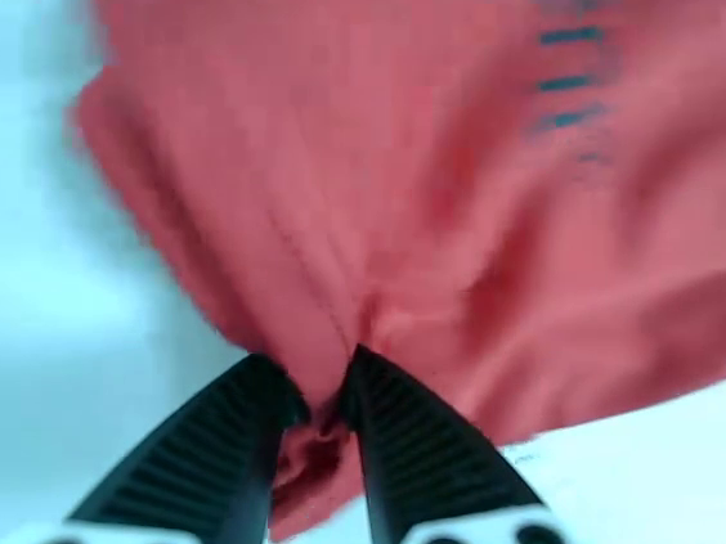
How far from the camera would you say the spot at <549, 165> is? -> Around 133 millimeters.
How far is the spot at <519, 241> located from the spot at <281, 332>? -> Around 60 millimeters.
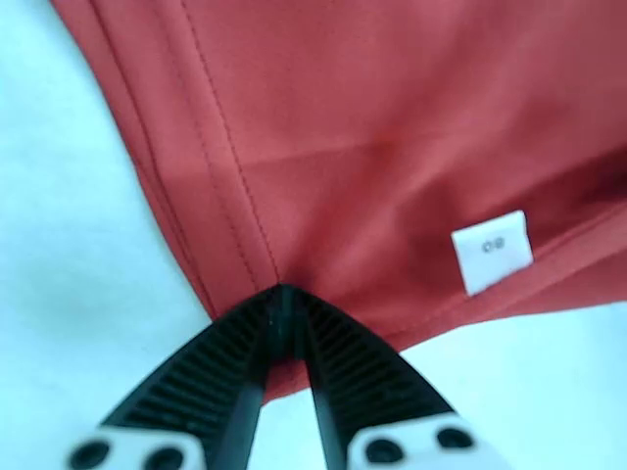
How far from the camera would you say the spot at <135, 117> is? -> Around 105 millimeters.
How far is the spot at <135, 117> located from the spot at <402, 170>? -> Around 68 millimeters.
